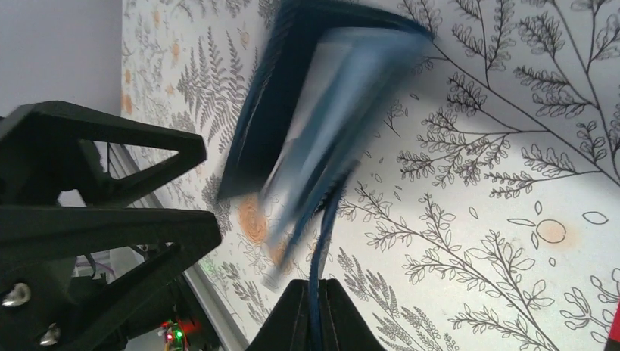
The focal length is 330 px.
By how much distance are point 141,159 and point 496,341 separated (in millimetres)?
461

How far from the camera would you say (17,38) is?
1.337 ft

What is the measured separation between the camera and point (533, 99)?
117 mm

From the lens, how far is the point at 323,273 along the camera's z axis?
0.21 meters

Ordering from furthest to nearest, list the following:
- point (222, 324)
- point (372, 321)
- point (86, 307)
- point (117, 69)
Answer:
point (117, 69) > point (222, 324) > point (372, 321) > point (86, 307)

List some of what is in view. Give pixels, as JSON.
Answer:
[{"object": "holder", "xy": [293, 109]}]

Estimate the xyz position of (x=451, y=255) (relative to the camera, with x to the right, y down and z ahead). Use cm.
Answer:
(6.5, 3.7, 14.7)

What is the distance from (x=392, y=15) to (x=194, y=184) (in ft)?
0.86

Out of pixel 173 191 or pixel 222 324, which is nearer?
pixel 222 324

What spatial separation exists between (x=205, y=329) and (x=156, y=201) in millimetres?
189

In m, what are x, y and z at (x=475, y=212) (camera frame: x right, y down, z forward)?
(0.071, 0.016, 0.137)

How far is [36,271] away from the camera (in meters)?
0.11

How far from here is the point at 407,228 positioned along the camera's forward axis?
163 mm

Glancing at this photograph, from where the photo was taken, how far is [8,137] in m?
0.14

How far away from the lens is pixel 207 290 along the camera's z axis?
1.175 ft

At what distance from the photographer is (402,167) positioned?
16.0 cm

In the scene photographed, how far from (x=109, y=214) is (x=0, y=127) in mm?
80

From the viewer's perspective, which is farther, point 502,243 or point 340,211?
point 340,211
